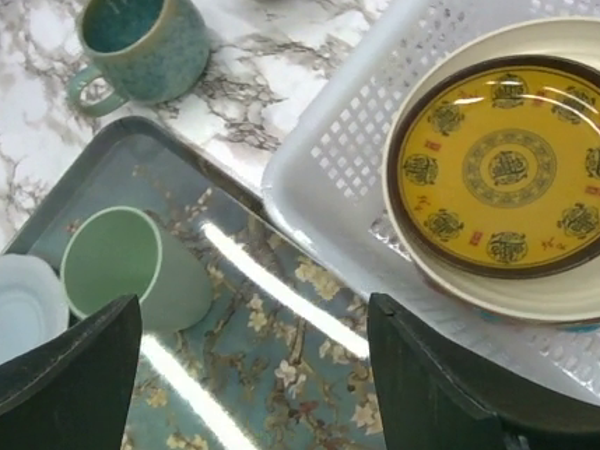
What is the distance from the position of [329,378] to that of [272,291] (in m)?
0.080

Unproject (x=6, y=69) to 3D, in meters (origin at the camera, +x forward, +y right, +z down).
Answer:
(0.617, -0.339, -0.180)

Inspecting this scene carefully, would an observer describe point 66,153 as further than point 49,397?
Yes

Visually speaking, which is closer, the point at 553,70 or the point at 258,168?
the point at 553,70

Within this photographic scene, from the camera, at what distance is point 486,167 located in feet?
1.181

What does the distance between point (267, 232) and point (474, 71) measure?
19.4cm

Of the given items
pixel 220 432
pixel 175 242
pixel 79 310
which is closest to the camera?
pixel 79 310

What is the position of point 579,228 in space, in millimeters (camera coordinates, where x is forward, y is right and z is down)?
(324, 162, 2)

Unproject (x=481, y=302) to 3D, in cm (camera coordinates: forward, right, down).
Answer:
(32.0, 10.5, 4.5)

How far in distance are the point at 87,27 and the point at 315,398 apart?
0.374m

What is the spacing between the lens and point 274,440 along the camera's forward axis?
0.391m

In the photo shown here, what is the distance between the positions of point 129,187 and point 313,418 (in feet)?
0.874

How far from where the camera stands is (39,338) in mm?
466

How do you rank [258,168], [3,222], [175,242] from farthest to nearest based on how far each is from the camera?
1. [3,222]
2. [258,168]
3. [175,242]

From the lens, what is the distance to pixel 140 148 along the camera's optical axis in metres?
0.515

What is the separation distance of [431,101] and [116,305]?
29.9cm

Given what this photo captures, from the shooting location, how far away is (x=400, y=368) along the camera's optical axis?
0.110 m

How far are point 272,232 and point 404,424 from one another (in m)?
0.343

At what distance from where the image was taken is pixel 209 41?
53.8cm

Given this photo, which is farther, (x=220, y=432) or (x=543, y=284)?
(x=220, y=432)

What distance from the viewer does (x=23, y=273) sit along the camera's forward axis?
483mm

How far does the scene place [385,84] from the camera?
1.228 ft

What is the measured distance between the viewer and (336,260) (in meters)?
0.319
